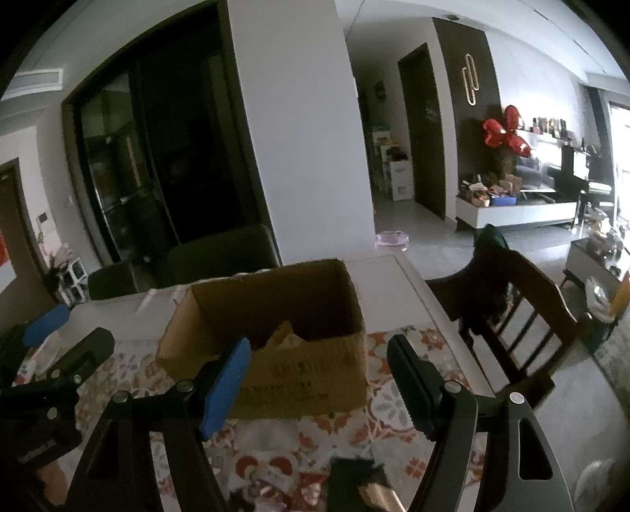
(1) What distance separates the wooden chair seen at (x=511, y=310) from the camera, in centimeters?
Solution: Approx. 39.9 cm.
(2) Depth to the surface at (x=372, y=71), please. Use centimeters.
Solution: Approx. 292.7 cm.
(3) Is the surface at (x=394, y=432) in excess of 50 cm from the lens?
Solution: No.
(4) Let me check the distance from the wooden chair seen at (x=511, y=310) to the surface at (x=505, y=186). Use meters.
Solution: Approx. 2.168 m.
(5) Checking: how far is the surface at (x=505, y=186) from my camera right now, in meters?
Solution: Approx. 1.762 m.
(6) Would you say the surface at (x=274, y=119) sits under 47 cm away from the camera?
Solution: No.
